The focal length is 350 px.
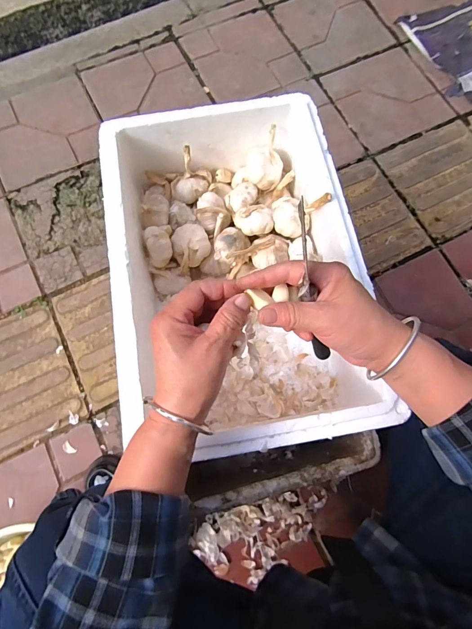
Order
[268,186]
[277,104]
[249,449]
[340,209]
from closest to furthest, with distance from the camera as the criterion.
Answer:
[249,449] → [340,209] → [277,104] → [268,186]

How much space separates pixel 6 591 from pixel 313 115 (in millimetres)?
592

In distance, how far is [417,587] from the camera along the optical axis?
0.309 meters

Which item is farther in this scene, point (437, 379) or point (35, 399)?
point (35, 399)

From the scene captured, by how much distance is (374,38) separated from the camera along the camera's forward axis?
3.530 feet

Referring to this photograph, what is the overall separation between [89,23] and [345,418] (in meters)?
1.438

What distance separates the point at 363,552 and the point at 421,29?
1.412 m

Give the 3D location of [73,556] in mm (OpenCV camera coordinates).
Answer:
(-110, 164, 237)

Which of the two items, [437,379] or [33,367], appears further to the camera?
[33,367]

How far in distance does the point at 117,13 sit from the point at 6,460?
1.368m

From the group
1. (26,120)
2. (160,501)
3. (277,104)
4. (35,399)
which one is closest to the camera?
(160,501)

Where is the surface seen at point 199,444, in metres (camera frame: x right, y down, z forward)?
(-0.036, 0.128, 0.347)

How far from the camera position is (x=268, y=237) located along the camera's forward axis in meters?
0.506

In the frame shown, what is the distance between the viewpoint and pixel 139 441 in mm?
263

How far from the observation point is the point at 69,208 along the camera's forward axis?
89.2 cm

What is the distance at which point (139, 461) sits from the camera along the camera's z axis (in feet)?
0.844

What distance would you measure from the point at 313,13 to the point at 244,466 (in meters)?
1.317

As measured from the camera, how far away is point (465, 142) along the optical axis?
98.7 centimetres

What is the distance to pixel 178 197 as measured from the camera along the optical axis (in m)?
0.539

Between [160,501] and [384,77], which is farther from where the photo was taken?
[384,77]

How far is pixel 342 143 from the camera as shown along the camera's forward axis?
3.162ft

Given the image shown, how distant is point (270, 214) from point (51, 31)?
3.827 ft

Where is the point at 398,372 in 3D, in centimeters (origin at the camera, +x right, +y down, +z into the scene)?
(13.5, 4.8, 28.9)
